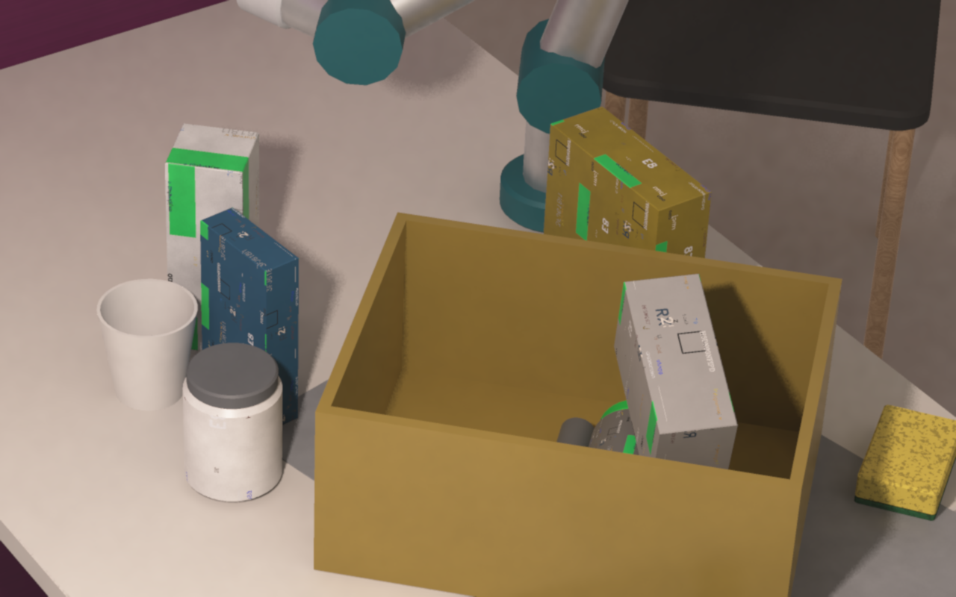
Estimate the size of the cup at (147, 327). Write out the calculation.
True size ≈ 11.9 cm
Edges: (147, 279), (147, 410)
Size in pixels = 410 - 279 = 131 px
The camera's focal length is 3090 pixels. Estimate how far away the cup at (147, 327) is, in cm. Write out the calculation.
Depth = focal length × true size / size in pixels = 3090 × 11.9 / 131 = 280.7 cm
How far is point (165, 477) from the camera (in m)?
2.71
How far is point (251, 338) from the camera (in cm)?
272.8
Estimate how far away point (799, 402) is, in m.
2.78
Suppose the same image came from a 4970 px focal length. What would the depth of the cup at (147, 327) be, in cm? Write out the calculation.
Depth = focal length × true size / size in pixels = 4970 × 11.9 / 131 = 451.5 cm
